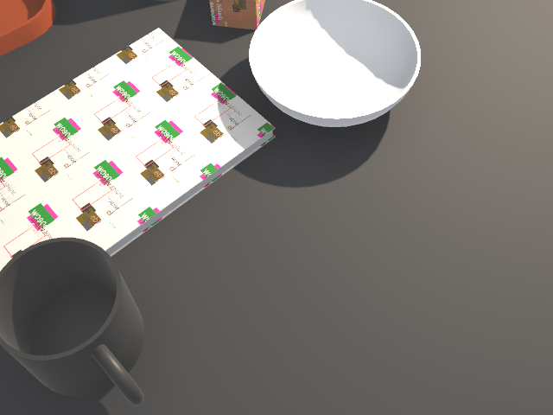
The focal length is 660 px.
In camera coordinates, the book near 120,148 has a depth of 0.560m.
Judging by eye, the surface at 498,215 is 0.531m from the camera.
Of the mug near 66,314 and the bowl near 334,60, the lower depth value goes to the mug.
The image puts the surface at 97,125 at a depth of 0.574m.
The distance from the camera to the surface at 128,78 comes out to 0.602m.
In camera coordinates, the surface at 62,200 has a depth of 0.534m.
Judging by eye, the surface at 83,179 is 0.544m from the camera.
